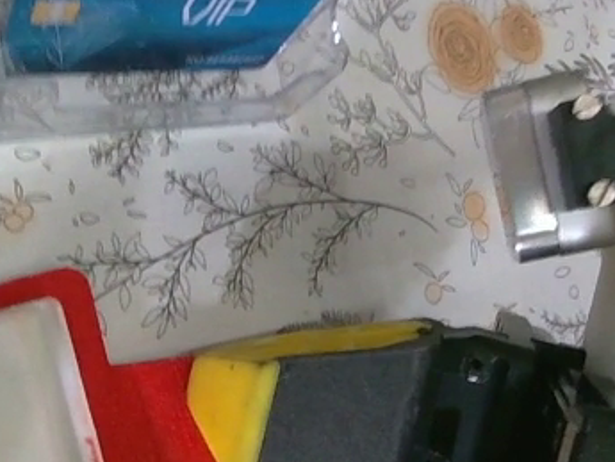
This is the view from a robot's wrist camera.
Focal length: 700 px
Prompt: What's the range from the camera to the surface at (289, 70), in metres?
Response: 0.236

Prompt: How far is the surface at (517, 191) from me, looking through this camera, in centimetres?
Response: 15.4

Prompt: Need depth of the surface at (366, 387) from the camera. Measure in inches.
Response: 6.1

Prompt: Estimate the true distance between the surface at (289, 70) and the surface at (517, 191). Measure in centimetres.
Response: 10.7

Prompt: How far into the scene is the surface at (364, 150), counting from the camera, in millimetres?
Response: 251

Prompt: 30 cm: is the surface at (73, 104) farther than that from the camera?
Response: No

